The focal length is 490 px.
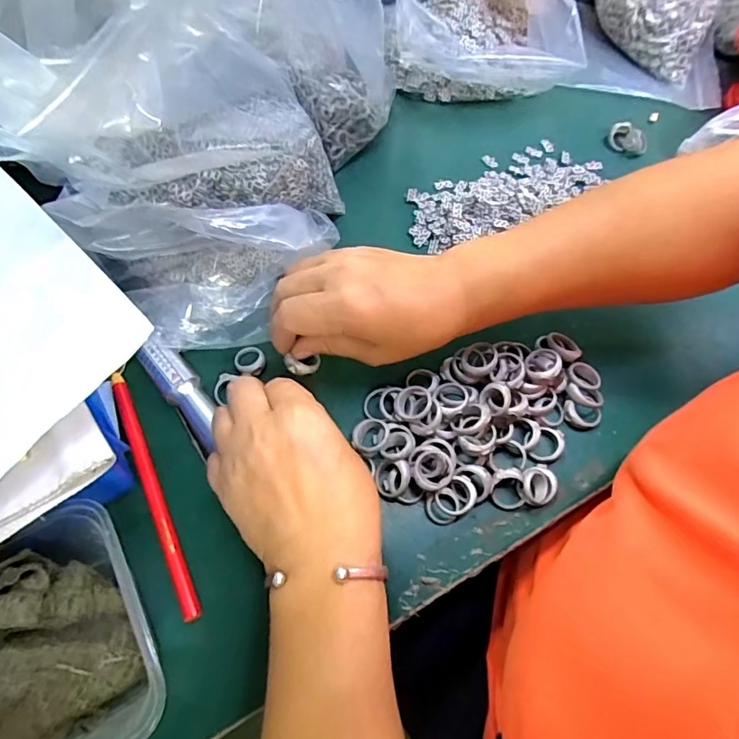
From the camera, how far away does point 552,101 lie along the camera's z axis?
1.483 ft

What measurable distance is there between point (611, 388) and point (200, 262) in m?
0.290

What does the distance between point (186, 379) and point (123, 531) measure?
0.315 ft

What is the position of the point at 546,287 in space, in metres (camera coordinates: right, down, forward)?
(0.102, -0.047, 0.281)

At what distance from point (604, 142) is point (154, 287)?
0.396 m

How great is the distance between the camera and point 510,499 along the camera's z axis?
303 mm

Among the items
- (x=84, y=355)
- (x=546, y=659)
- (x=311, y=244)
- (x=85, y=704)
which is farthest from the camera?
(x=311, y=244)

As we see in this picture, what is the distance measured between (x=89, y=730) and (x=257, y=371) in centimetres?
20.5

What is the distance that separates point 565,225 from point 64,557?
325 millimetres

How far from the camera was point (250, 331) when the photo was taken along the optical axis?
0.337 m

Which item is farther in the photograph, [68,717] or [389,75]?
[389,75]

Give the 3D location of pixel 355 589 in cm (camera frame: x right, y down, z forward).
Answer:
(-0.6, 9.9, 21.9)

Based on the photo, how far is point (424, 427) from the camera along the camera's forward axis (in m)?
0.303

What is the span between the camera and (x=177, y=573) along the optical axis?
0.273m

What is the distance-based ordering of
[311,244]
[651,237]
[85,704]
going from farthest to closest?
[311,244], [651,237], [85,704]

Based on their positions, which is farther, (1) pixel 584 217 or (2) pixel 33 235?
(1) pixel 584 217

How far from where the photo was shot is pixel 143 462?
29.7cm

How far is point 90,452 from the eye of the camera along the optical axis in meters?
0.213

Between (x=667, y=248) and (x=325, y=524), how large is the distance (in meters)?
0.229

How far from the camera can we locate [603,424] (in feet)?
1.062

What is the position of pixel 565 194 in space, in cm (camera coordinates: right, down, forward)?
(16.1, -14.4, 40.3)

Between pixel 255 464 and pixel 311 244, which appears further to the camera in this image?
pixel 311 244

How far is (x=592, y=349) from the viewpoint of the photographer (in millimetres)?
345
